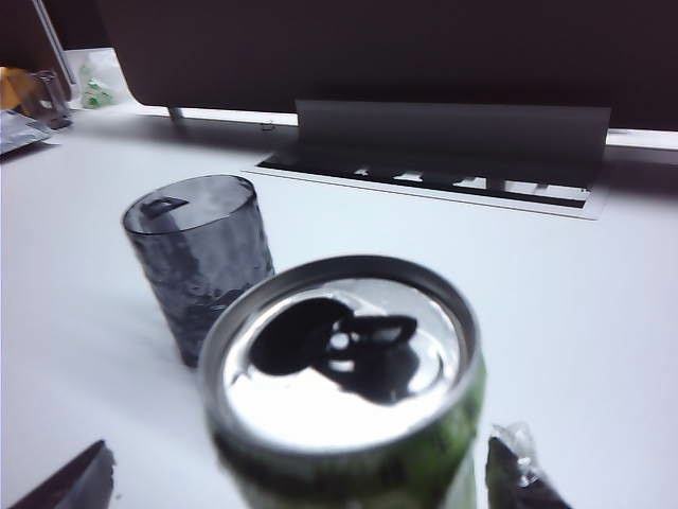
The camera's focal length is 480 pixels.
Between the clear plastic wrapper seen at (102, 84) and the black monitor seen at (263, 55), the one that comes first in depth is the black monitor.
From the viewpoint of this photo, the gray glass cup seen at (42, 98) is 35.4 in away.
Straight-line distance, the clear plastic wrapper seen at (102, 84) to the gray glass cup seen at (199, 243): 36.8 in.
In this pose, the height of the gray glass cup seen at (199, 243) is 3.9 in.
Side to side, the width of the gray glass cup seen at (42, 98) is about 3.2 in.
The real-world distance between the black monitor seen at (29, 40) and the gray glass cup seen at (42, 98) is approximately 6.7 in.
